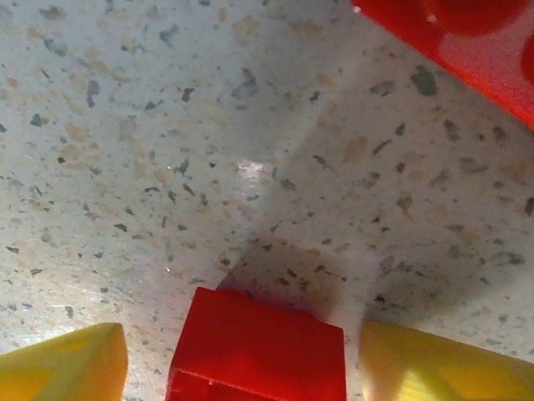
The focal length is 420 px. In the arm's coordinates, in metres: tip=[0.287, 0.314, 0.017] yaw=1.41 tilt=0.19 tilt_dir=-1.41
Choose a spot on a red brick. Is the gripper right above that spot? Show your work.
Red brick: at (256, 382)
Where the gripper would land: (242, 343)
Error right in the picture ≈ 0.005 m
Error up in the picture ≈ 0.011 m, after correcting for the viewing angle (in raw pixels, the point is below the landing spot)
Picture right, in the arm's axes = (cos(yaw), sin(yaw)) = (cos(1.41), sin(1.41)) = (0.160, 0.987)
Picture up, in the arm's axes = (-sin(yaw), cos(yaw)) = (-0.987, 0.160)
Move = error right × picture right + error up × picture up = 0.005 × (0.160, 0.987) + 0.011 × (-0.987, 0.160) = (-0.010, 0.007) m
Goal = tip + move = (0.287, 0.314) + (-0.010, 0.007) = (0.277, 0.321) m
Length of the move = √((-0.010)² + 0.007²) = 0.012 m
Lined up (within 0.02 m)? 0.012 < 0.02, so yes
